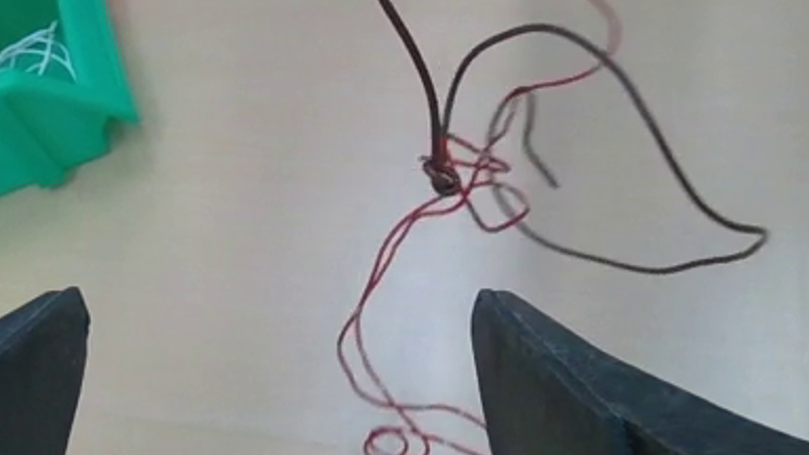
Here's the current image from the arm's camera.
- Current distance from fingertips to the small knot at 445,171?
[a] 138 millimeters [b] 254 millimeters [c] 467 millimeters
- [b] 254 millimeters
